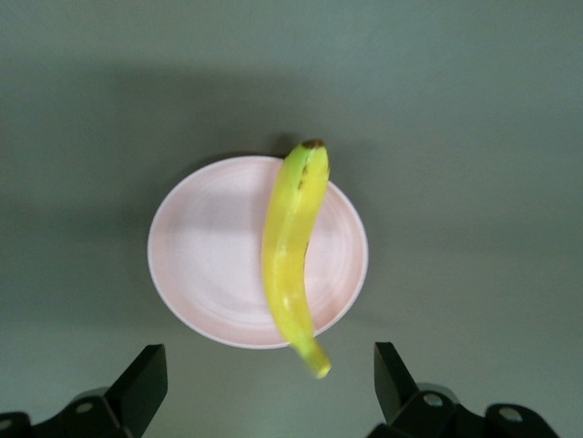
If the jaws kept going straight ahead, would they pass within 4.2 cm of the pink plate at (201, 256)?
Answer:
no
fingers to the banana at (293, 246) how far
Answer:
128 mm
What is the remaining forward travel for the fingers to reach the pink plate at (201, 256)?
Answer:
173 mm
